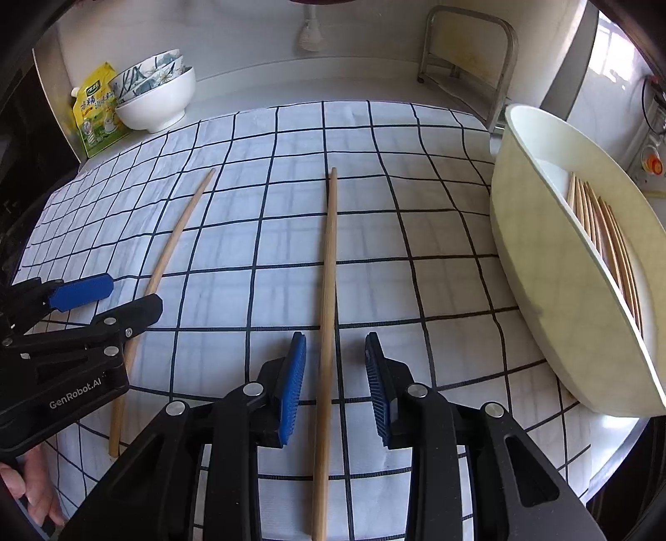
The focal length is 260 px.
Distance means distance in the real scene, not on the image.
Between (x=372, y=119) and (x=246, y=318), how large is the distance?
21.6 centimetres

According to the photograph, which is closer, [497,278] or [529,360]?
[529,360]

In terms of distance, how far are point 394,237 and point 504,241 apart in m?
0.071

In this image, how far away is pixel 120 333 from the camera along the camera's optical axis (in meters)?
0.095

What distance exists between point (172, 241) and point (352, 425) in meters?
0.167

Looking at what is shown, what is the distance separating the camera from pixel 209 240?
0.160 m

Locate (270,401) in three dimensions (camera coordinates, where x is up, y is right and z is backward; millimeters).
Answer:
(-38, -21, -75)

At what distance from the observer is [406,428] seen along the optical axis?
6.7 cm

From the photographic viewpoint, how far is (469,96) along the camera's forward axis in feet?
0.861

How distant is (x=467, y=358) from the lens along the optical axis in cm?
12.0

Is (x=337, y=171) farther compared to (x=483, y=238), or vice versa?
(x=337, y=171)

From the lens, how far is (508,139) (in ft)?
0.357

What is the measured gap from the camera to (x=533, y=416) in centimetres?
10.1

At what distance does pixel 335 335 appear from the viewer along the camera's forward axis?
5.08 inches

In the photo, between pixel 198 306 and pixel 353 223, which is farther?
pixel 353 223

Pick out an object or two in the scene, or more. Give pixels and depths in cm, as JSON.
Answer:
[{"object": "chopstick", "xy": [329, 266], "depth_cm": 14.6}]

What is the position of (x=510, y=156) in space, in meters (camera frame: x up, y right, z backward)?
(0.074, 0.101, -0.108)
